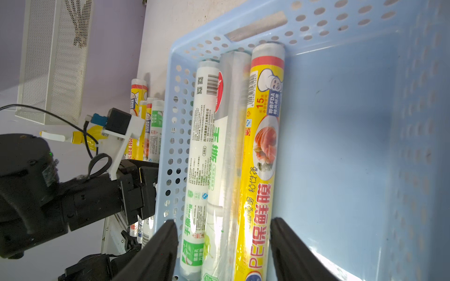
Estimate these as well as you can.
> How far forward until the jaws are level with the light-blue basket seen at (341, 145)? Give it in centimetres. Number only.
7.7
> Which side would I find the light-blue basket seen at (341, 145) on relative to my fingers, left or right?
right
